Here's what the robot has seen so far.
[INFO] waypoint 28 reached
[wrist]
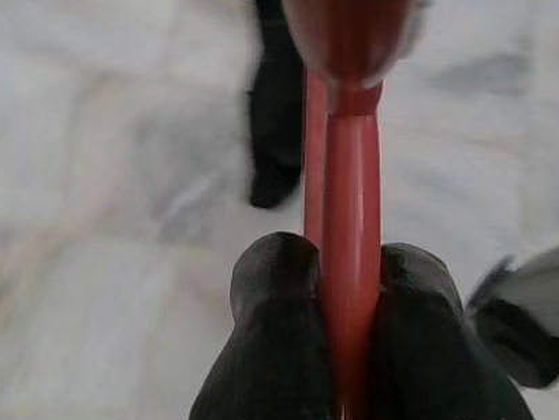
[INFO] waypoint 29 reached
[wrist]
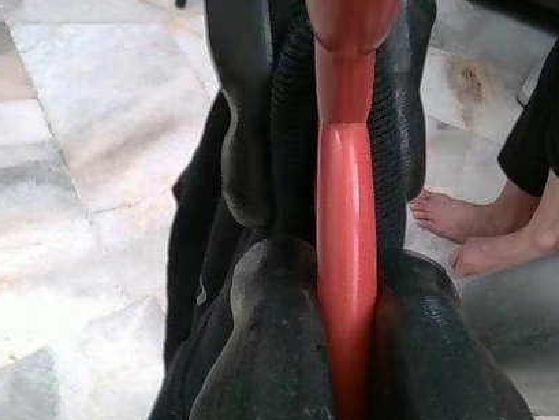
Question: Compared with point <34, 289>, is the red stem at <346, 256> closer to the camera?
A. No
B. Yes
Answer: B

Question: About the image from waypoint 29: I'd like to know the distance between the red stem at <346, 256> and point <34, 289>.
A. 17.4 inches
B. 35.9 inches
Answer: B

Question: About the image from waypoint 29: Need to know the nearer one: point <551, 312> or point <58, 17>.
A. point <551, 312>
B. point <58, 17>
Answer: A

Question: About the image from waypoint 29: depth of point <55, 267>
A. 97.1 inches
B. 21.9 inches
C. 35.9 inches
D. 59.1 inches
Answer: C

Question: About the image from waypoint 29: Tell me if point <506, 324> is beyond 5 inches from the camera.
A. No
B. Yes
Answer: B

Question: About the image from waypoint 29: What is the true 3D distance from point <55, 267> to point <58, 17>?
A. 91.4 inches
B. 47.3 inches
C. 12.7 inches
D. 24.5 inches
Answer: D

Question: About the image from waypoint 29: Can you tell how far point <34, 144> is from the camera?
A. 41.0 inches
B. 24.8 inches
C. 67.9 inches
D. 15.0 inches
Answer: A

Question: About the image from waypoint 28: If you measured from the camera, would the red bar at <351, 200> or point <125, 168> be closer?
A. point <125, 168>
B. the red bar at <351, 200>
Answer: B

